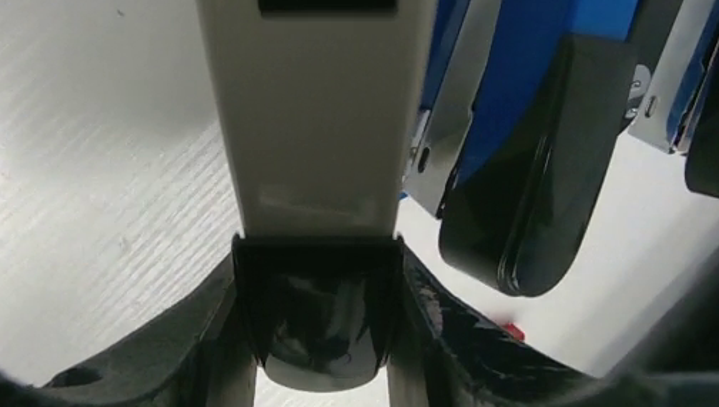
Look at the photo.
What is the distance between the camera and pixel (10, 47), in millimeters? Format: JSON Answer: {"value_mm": 123}
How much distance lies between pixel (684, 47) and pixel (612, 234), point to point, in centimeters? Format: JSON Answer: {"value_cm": 12.3}
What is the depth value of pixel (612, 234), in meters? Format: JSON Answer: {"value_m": 0.304}
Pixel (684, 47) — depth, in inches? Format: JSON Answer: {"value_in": 7.9}
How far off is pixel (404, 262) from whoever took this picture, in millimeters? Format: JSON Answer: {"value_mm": 121}
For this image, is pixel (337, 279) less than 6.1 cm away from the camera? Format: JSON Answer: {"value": false}
